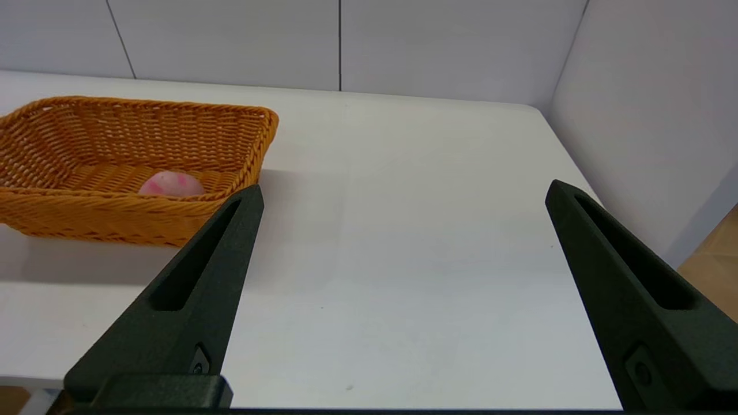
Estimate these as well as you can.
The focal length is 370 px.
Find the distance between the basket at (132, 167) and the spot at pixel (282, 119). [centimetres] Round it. 22 centimetres
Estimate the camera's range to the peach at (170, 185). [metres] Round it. 0.36 metres
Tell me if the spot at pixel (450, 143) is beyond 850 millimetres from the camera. no
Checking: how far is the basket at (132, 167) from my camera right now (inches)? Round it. 18 inches
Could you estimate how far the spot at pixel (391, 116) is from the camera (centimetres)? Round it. 60 centimetres
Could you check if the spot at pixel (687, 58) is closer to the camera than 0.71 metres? yes
